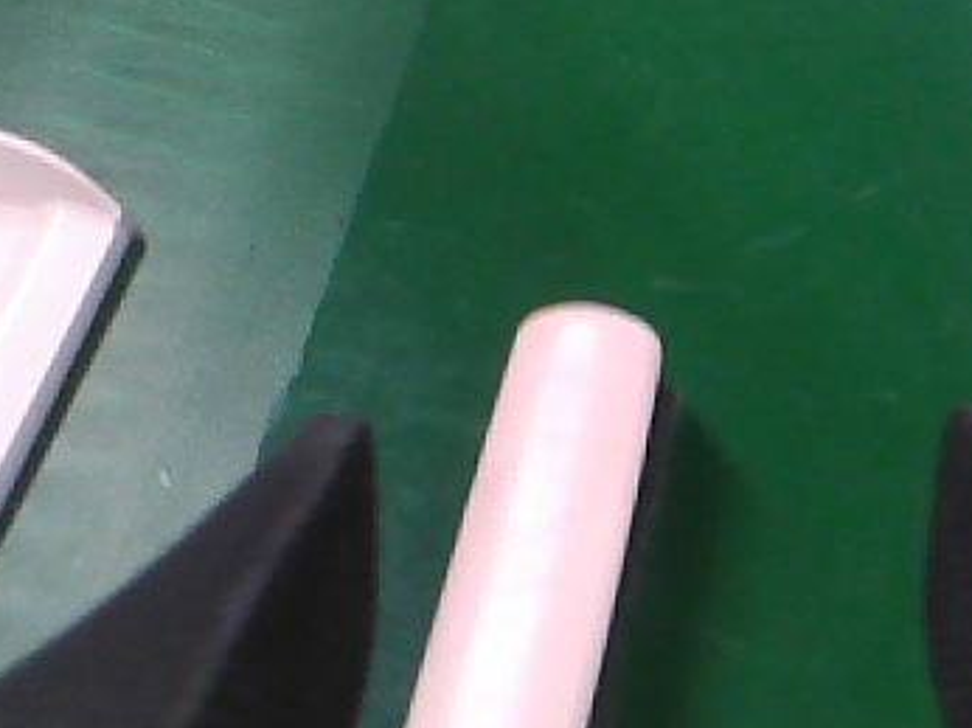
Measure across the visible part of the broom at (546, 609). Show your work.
Real size ≈ 4.0 cm
Edge pixels: (441, 584), (610, 625)
Size in pixels = sqrt((610 - 441)^2 + (625 - 584)^2) = 174 px
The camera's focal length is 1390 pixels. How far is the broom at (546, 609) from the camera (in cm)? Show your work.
Distance from the camera = focal length * real size / size in pixels = 1390 * 4.0 / 174 = 32.0 cm
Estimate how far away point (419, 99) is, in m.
0.452
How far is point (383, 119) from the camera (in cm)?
44.8
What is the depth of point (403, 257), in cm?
42.0
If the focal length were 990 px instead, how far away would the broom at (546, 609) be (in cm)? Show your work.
Distance from the camera = focal length * real size / size in pixels = 990 * 4.0 / 174 = 22.8 cm
